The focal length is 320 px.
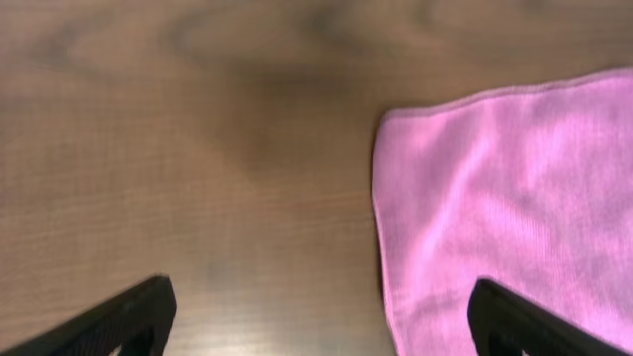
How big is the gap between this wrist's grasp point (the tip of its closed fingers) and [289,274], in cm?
14.6

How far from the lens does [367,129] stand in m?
0.252

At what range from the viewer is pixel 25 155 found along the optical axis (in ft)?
0.732

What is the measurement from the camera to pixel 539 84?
0.891 ft

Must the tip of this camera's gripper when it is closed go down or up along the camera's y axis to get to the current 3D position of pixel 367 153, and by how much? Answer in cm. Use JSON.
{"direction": "up", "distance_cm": 5.3}

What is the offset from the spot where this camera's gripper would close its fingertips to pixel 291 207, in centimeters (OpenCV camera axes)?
(-2.0, -1.2, 14.5)

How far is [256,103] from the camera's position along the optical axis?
0.245 metres

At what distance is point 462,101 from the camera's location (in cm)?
26.3

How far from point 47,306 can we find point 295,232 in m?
0.174

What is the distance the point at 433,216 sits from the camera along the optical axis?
0.250 m

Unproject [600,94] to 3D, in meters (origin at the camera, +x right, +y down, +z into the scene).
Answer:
(0.242, -0.072, 0.273)

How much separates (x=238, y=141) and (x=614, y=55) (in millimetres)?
337

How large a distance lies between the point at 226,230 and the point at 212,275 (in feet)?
0.108

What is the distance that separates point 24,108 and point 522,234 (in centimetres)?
38.5

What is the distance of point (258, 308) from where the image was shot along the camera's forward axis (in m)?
0.230

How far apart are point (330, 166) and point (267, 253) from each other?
80mm

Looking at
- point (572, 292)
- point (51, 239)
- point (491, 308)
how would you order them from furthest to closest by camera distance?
1. point (572, 292)
2. point (51, 239)
3. point (491, 308)

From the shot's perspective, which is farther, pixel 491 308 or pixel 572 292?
pixel 572 292

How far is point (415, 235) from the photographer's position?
0.246 m

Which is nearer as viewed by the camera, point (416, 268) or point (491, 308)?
point (491, 308)

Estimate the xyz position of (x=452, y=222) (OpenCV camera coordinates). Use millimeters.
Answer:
(104, 35, 251)

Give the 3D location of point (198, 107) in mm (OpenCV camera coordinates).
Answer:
(-90, -53, 240)

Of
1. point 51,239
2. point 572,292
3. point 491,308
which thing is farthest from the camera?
point 572,292

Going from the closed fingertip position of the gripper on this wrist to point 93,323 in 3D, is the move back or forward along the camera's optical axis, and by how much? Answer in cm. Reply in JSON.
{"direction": "back", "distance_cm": 3.2}

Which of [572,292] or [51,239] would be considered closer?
[51,239]

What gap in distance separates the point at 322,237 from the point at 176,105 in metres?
0.147

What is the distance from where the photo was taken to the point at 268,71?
0.814 ft
